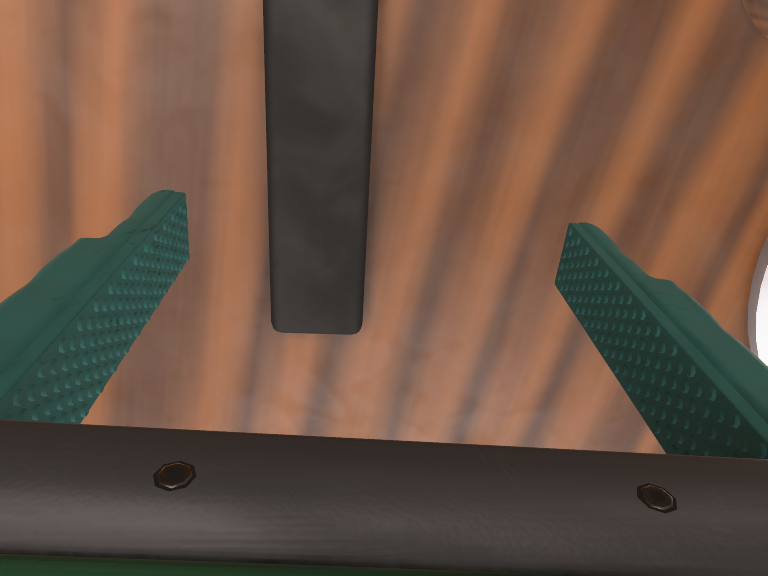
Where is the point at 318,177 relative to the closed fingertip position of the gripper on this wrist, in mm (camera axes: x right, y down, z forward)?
(-30, -37, 81)

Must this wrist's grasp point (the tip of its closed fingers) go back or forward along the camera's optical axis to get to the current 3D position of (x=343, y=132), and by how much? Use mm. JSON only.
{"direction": "forward", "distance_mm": 72}

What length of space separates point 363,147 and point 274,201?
51mm

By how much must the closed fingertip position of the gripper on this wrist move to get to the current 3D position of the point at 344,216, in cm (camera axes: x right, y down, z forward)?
(-1.8, -1.9, 9.0)

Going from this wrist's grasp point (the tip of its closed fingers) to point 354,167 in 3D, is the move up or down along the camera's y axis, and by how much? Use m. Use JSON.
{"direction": "up", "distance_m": 0.041}

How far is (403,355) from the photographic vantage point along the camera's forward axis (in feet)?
1.15

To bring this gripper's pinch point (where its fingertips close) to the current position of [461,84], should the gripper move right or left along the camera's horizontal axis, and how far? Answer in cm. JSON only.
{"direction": "right", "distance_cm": 3.9}

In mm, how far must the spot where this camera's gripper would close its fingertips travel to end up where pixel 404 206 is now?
108

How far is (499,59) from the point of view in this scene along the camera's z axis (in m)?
0.28

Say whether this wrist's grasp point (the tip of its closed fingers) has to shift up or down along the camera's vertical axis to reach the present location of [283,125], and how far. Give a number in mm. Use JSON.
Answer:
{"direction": "up", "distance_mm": 58}

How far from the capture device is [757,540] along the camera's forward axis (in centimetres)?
7.0

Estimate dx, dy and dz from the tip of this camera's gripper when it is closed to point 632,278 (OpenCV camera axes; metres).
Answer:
(0.070, 0.014, -0.042)

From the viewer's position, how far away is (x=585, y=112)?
29.4cm

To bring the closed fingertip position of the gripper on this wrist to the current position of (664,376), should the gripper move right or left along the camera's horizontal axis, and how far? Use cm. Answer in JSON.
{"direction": "right", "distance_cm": 6.7}

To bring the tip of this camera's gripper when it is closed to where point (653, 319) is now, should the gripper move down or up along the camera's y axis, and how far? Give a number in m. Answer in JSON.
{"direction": "down", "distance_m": 0.024}

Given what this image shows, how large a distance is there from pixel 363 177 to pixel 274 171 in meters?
0.04

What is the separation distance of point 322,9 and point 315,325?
15.5cm

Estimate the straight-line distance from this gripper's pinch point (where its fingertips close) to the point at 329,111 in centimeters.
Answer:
9.6

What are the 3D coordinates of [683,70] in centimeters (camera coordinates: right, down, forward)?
(14.3, -10.4, 28.8)

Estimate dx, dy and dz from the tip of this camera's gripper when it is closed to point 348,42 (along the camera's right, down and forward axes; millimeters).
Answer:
(-14, -91, 55)
